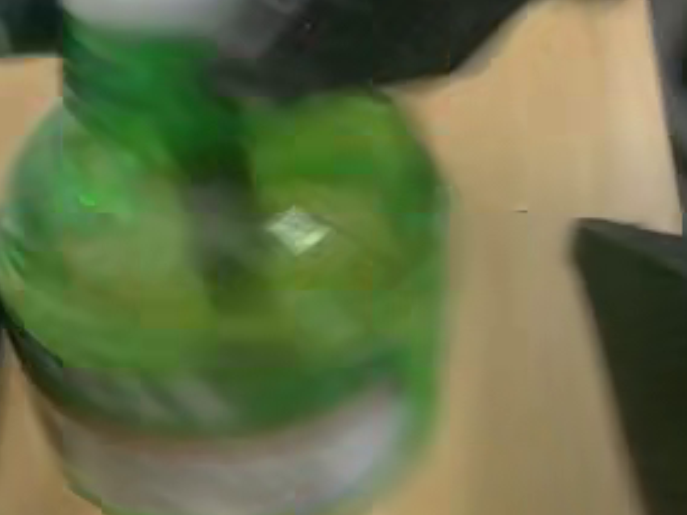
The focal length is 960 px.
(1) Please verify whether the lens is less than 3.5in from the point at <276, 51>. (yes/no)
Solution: yes
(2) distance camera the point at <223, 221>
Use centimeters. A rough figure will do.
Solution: 7
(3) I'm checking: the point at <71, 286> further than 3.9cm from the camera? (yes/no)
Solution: yes
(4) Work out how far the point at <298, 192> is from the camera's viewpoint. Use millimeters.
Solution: 75
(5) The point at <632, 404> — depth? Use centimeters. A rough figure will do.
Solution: 9
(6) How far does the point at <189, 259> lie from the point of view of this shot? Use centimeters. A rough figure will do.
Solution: 7
